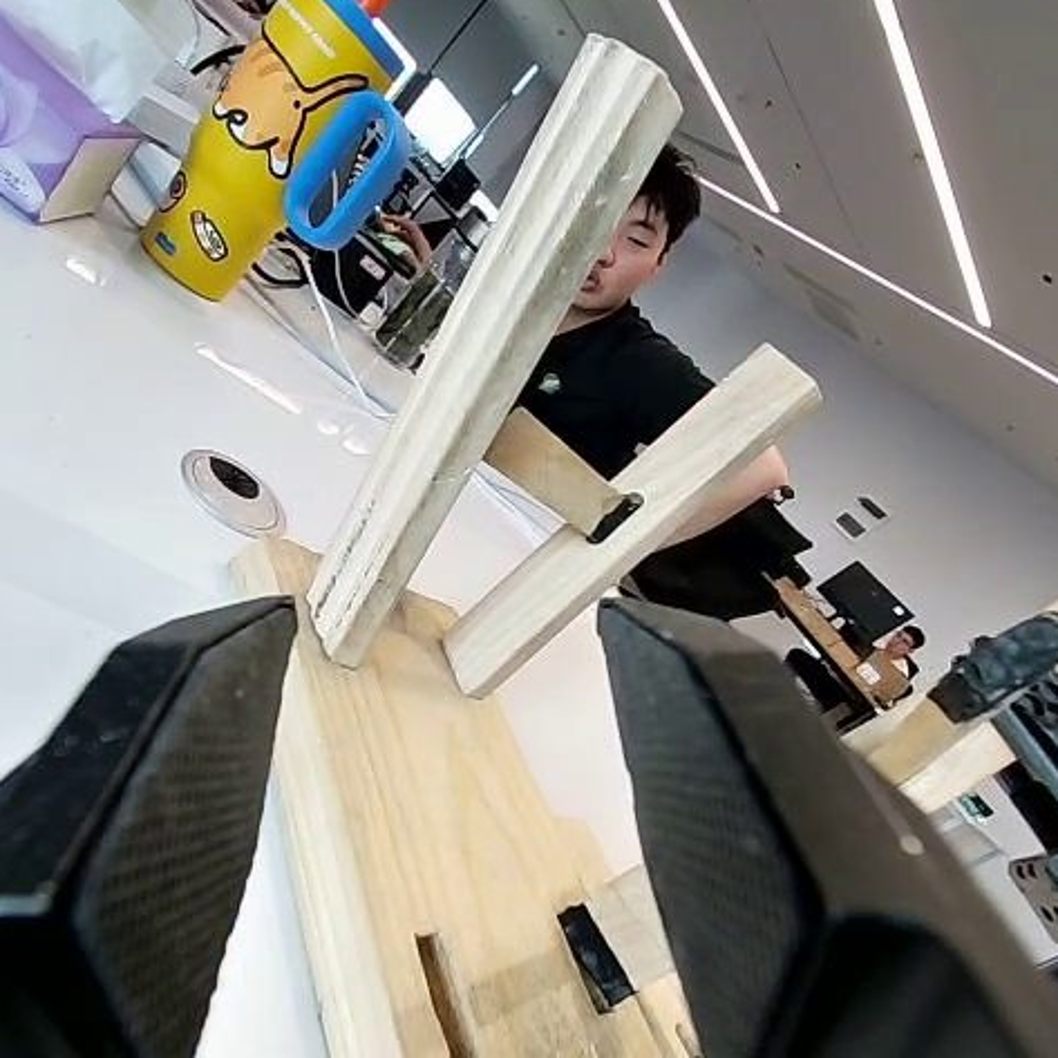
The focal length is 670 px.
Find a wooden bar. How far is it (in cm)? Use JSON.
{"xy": [616, 108], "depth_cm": 17.7}
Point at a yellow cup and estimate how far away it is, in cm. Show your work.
Location: (298, 101)
Endpoints: (203, 294), (375, 32)
Span in the image = sqrt((375 - 203)^2 + (294 - 32)^2) = 313 px
Real span: about 19.7 cm
Depth = focal length * real span / span in the image = 670 * 19.7 / 313 = 42.2 cm
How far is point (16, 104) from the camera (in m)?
0.350
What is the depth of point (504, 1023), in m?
0.200
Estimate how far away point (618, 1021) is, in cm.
23.8
